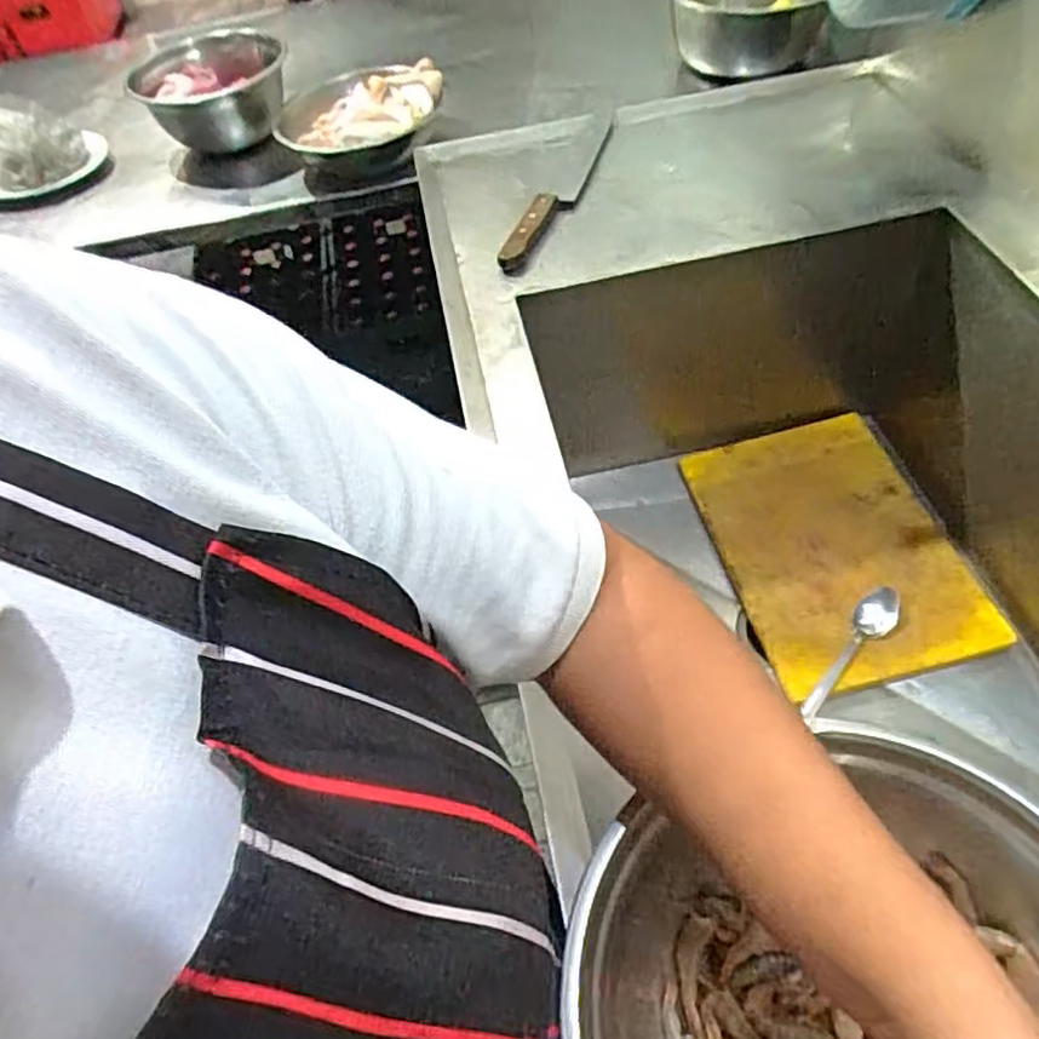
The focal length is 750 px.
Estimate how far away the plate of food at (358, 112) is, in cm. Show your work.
Edges: (276, 137), (443, 85)
True span ≈ 23.9 cm
Span in the image = sqrt((443 - 276)^2 + (137 - 85)^2) = 175 px
Distance from the camera = focal length * true span / span in the image = 750 * 23.9 / 175 = 102.4 cm
